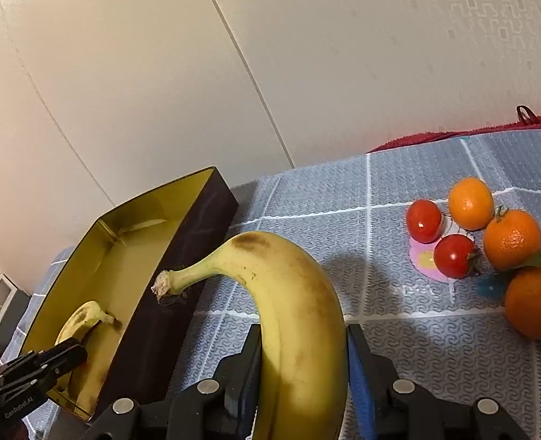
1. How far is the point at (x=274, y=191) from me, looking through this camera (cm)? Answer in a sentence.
Measured from the camera, the point at (x=274, y=191) is 31.7 centimetres away.
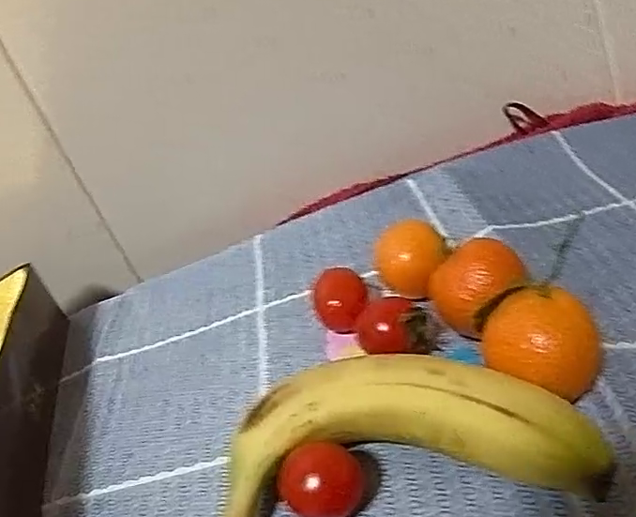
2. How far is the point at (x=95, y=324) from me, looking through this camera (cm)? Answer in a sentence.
Measured from the camera, the point at (x=95, y=324) is 36.7 centimetres away.
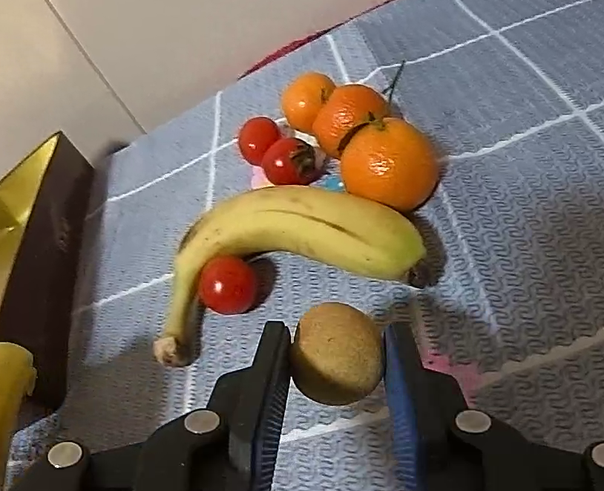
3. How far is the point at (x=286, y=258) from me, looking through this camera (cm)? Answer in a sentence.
Measured from the camera, the point at (x=286, y=258) is 21.8 centimetres away.
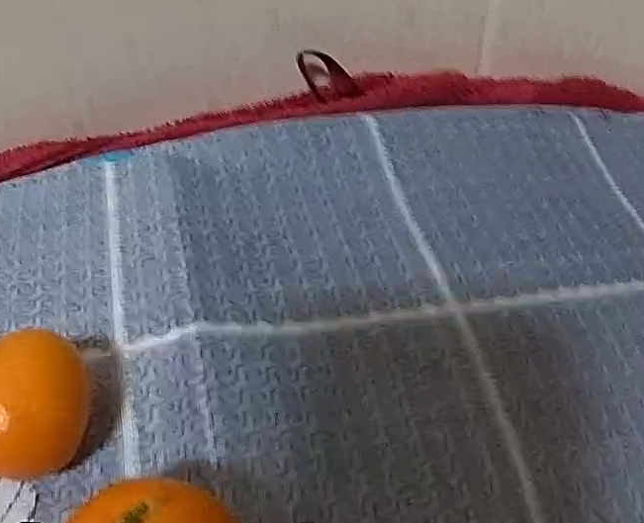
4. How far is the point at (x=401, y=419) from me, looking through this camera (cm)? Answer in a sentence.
Measured from the camera, the point at (x=401, y=419) is 14.5 centimetres away.
